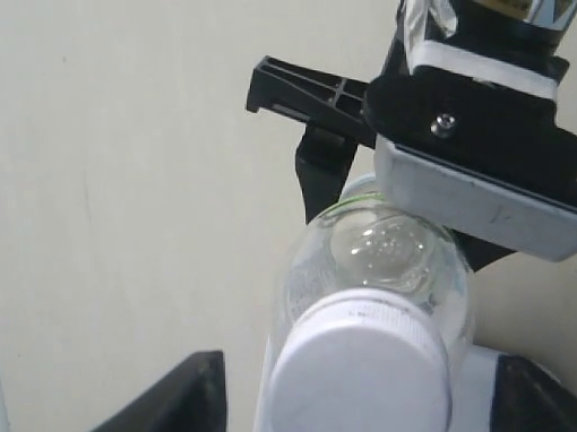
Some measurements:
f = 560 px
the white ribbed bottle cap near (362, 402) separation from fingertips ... 1.0cm.
